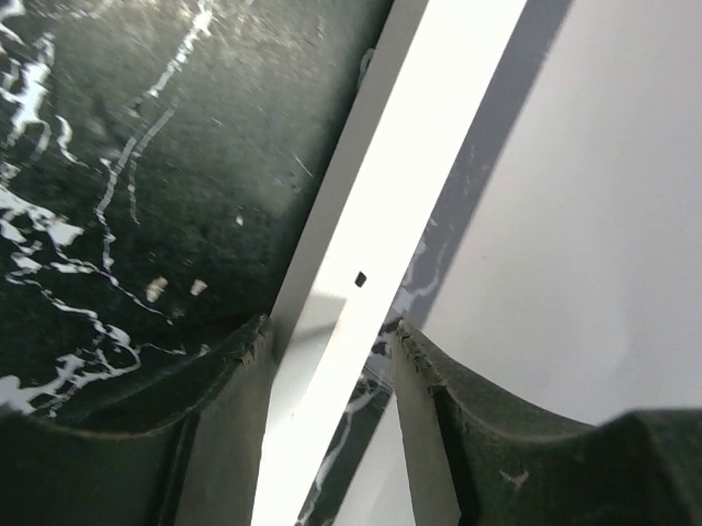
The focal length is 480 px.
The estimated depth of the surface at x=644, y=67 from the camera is 19.5 cm.
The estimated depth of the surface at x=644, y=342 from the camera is 24.5 cm.
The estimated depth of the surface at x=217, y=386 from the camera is 8.7 cm.
